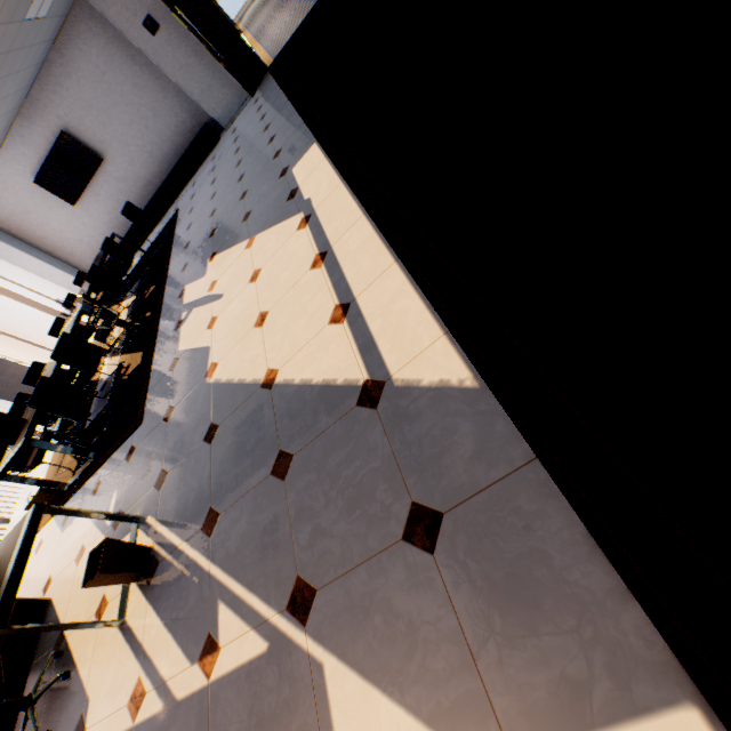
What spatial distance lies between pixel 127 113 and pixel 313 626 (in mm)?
10523

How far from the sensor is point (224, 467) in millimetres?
2668

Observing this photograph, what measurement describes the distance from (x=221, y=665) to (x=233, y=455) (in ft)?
3.93

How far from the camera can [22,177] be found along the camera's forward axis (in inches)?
326

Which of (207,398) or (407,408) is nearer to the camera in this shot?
(407,408)

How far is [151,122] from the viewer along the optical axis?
8250mm

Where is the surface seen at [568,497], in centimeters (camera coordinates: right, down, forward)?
(68, 44, 122)

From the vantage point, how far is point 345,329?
2412 mm

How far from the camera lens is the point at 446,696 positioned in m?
1.22

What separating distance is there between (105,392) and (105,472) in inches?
79.8

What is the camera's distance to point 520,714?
1085mm

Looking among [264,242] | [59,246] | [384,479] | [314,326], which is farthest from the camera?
[59,246]

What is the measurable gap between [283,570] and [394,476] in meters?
0.81

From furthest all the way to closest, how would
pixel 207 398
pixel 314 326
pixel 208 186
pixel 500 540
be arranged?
pixel 208 186
pixel 207 398
pixel 314 326
pixel 500 540

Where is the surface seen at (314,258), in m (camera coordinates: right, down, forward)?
(-0.43, -0.91, 3.10)

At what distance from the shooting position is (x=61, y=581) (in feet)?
12.4

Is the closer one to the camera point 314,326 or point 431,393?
point 431,393

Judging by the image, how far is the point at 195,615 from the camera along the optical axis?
2.21 m

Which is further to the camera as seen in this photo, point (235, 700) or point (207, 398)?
point (207, 398)

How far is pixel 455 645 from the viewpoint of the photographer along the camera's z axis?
1.27 meters

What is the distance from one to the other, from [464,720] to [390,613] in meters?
0.39

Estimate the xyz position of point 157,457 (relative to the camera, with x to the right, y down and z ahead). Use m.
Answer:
(-2.00, 0.88, 3.50)

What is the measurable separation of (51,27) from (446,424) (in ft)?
32.1
